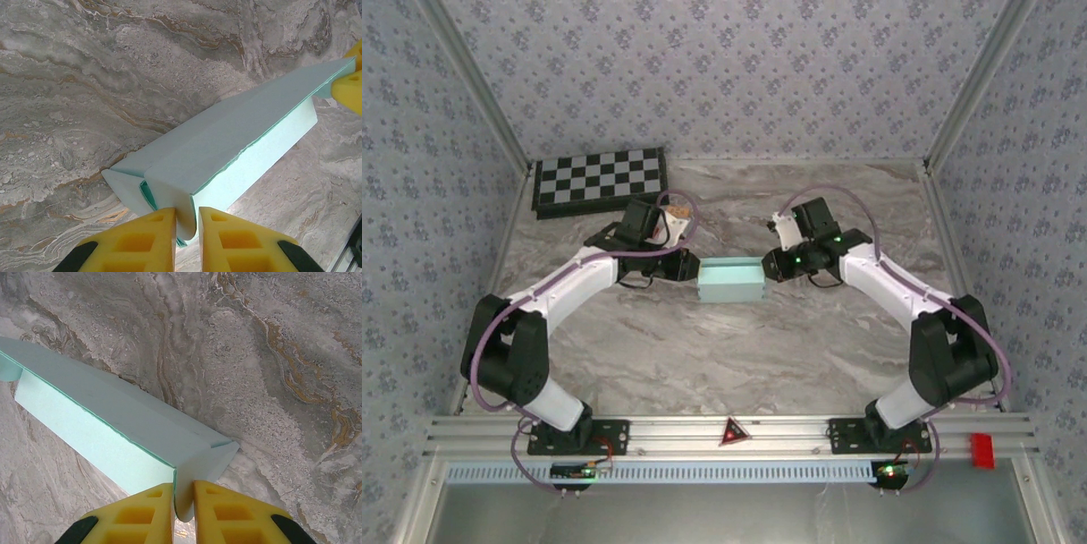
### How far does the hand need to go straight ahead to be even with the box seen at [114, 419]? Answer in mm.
21mm

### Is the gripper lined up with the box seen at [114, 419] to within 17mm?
no

